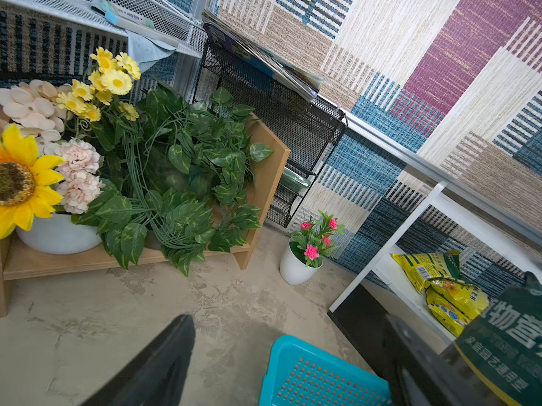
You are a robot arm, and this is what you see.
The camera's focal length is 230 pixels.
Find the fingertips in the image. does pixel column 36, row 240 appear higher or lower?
Higher
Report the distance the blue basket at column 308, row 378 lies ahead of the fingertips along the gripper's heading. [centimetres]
12.6 centimetres
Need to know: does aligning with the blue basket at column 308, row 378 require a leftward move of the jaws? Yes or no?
No
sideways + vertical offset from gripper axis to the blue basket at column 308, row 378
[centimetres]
2.8 centimetres to the right; 29.1 centimetres down
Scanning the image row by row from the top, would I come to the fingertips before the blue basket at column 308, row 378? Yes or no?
Yes
